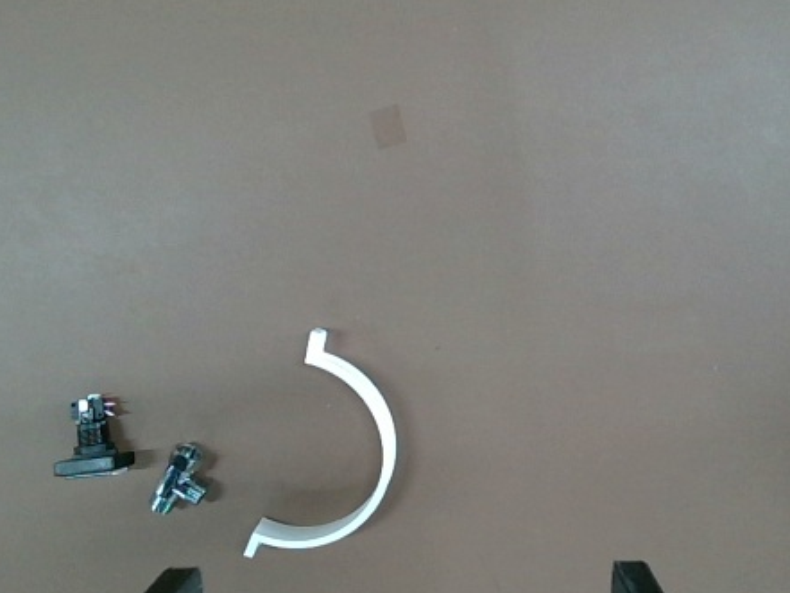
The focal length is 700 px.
After spinning the image half a turn, is the white curved clip on the right-hand side?
Answer: yes
Would the white curved clip be cut away before the middle if you cropped the photo bit by bit from its right side?
Answer: no
